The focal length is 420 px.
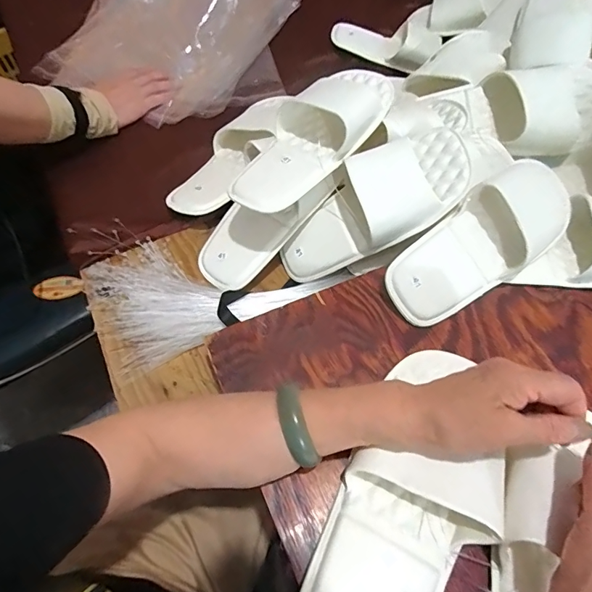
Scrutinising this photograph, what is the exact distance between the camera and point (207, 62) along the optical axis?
0.721 metres

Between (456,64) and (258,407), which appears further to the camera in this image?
(456,64)

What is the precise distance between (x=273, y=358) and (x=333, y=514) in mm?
146

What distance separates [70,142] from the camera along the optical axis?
1.922 feet

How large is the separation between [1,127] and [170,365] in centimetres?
36.0

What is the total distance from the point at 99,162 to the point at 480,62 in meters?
0.568

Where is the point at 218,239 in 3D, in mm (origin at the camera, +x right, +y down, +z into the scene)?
(-96, -70, 517)

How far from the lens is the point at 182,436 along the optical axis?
12.24 inches

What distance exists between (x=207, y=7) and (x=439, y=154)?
57.2 cm

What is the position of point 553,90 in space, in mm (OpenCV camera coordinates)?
(312, -249, 505)

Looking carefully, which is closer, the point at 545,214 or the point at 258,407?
the point at 258,407

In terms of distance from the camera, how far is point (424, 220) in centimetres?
43.4

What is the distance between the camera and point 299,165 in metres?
0.458

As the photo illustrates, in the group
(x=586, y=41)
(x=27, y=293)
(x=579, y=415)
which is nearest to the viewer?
(x=579, y=415)

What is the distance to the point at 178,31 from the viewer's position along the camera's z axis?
0.744 metres

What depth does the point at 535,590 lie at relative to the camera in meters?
0.302

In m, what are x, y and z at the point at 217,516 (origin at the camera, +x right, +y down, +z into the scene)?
(-0.093, 0.261, 0.493)

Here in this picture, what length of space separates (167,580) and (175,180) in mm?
484

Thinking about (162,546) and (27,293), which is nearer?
(162,546)

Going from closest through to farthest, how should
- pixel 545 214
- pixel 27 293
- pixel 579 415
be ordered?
pixel 579 415, pixel 545 214, pixel 27 293

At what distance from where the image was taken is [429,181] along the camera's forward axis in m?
0.446

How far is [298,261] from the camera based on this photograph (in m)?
0.508

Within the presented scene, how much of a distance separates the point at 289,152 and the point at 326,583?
1.333 ft
